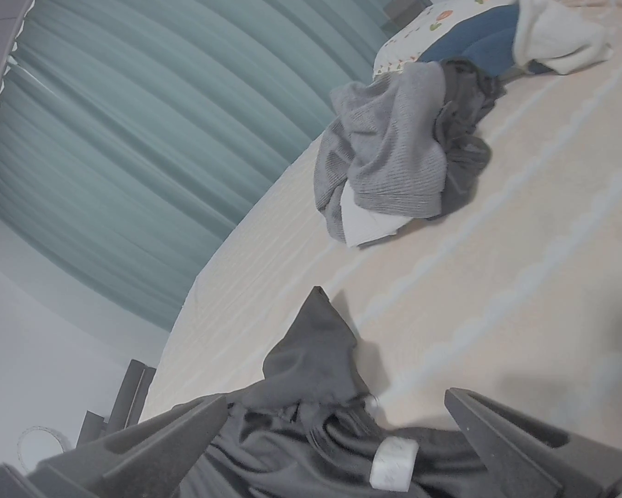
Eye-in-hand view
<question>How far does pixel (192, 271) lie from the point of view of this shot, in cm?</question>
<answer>Around 190.7 cm</answer>
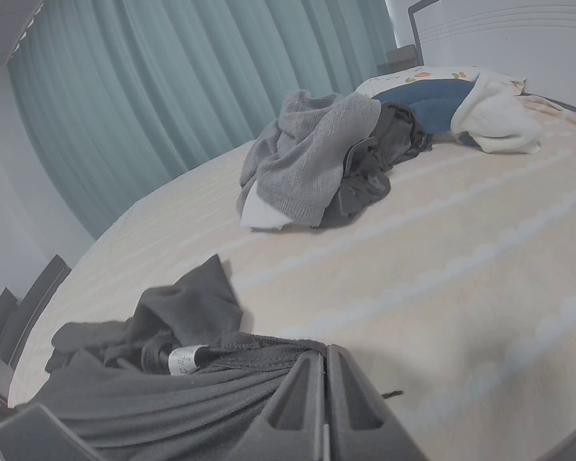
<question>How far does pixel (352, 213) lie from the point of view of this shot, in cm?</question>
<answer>Around 21.5 cm</answer>
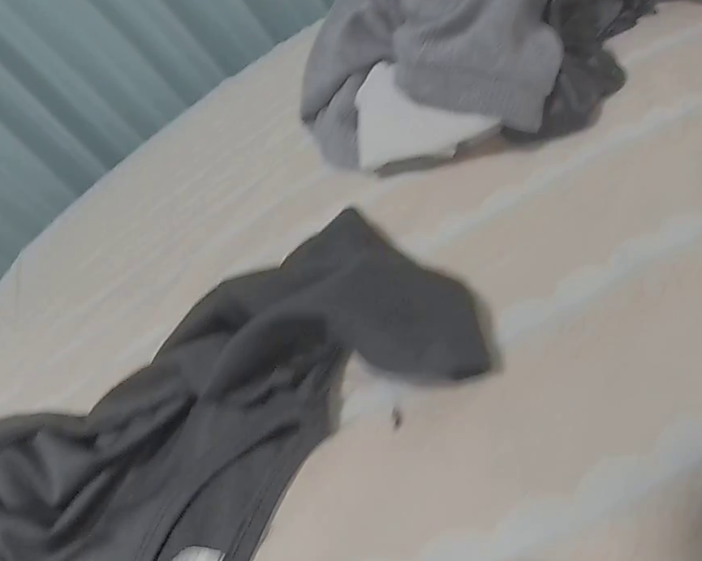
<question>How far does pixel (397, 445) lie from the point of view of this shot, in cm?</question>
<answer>Around 15.6 cm</answer>
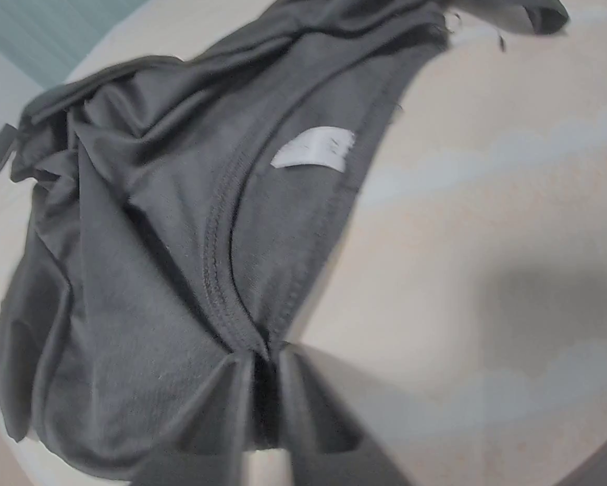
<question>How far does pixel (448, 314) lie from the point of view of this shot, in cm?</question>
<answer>Around 7.6 cm</answer>
